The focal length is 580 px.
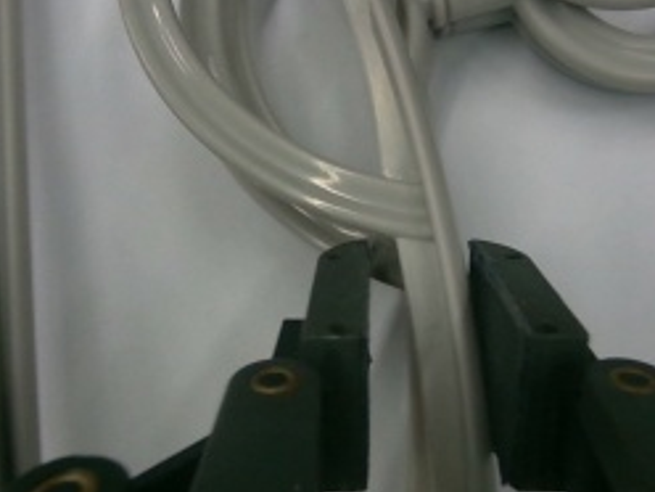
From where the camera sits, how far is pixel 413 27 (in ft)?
0.35

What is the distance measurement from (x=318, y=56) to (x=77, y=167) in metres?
0.07

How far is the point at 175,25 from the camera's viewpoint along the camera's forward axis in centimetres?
10.2

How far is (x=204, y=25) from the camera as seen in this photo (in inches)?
4.99

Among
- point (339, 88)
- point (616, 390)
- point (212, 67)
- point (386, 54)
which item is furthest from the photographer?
point (339, 88)

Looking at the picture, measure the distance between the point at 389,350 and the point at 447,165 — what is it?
0.162 ft

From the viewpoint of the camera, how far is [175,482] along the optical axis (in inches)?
2.62

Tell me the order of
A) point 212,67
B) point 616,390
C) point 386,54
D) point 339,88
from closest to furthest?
point 616,390 → point 386,54 → point 212,67 → point 339,88

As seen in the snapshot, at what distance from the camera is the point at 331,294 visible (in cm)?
8.2

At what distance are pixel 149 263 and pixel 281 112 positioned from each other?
0.164ft

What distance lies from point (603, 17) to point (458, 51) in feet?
0.12

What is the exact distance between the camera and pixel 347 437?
75mm

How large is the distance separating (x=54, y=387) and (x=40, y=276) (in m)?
0.03

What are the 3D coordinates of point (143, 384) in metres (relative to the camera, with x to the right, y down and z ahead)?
(-0.043, 0.032, 0.138)

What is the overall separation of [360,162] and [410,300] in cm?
5.7

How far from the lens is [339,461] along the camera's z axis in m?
0.08

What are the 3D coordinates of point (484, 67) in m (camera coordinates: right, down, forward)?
(0.040, -0.045, 0.141)

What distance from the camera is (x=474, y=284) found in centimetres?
9.2

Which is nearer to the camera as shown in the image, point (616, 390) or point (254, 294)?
point (616, 390)

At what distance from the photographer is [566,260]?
12.6 centimetres

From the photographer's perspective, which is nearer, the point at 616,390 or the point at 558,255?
the point at 616,390

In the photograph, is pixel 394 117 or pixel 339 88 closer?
pixel 394 117

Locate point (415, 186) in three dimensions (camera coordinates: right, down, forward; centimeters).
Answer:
(1.5, -1.0, 9.4)
